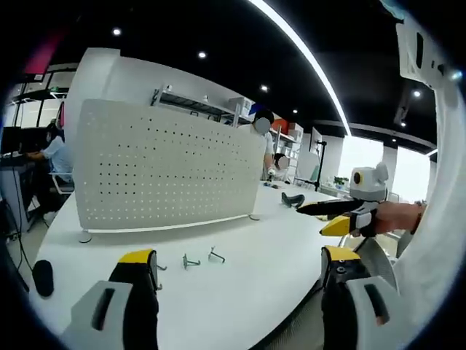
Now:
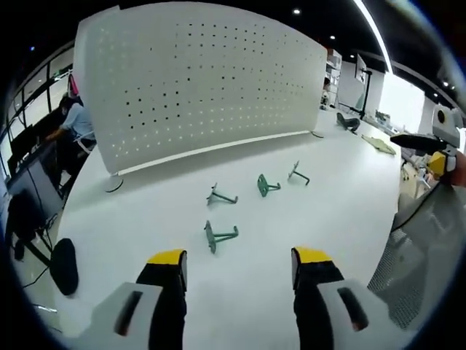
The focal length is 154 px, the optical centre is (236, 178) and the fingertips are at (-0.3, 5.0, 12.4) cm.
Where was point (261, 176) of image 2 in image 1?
[185, 255]
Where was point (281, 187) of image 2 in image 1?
[200, 263]
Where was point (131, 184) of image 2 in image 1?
[97, 242]
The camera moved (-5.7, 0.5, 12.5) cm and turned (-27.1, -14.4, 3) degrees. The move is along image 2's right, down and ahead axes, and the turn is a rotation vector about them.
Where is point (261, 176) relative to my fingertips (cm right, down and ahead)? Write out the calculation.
Match in image 1: (185, 255)
Lens distortion: too large to triangulate
Depth ≈ 26.9 cm
Right of the camera = (x - centre x) * depth / focal length = (261 - 236) * 26.9 / 154 = 4.4 cm
Down from the camera = (y - centre y) * depth / focal length = (176 - 178) * 26.9 / 154 = -0.3 cm
From the fingertips = (right, down, depth) - fingertips = (4.4, -0.3, 26.9) - (-0.3, 5.0, 12.4) = (4.7, -5.3, 14.5) cm
Would the fingertips close on that exact spot? no
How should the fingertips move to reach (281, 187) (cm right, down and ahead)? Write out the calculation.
Match in image 1: (200, 263)
Lens distortion: too large to triangulate
Depth ≈ 28.1 cm
Right of the camera ≈ 8.4 cm
Down from the camera ≈ 1.6 cm
From the fingertips = (right, down, depth) - fingertips = (8.4, 1.6, 28.1) - (-0.3, 5.0, 12.4) = (8.7, -3.4, 15.7) cm
Would the fingertips close on that exact spot? no
